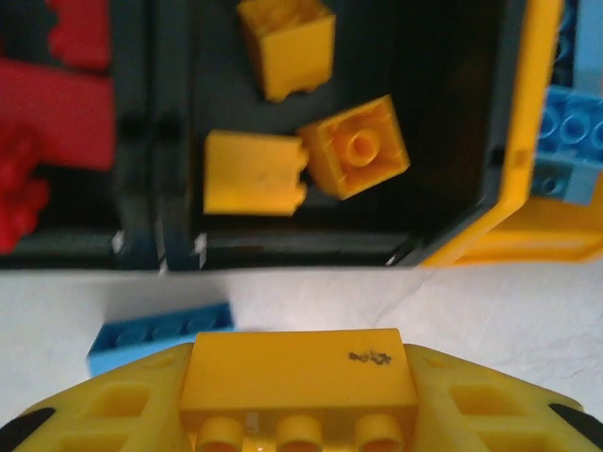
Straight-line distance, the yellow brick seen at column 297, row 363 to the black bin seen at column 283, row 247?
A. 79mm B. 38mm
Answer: A. 79mm
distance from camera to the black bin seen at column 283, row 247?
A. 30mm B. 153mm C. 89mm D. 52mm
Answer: B. 153mm
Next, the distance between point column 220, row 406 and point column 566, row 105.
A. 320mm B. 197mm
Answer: B. 197mm
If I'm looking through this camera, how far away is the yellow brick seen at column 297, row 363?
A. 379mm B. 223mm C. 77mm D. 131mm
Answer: C. 77mm
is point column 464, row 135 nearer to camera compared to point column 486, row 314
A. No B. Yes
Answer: B. Yes
